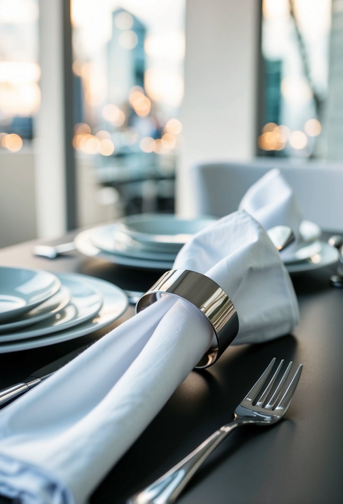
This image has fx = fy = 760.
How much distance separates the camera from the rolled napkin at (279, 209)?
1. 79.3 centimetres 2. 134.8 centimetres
1.
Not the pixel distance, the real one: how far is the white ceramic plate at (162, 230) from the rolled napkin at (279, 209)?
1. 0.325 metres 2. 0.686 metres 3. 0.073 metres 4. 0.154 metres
4.
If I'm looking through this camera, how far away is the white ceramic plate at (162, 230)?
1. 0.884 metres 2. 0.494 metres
1.
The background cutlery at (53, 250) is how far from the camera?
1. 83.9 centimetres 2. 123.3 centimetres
1.
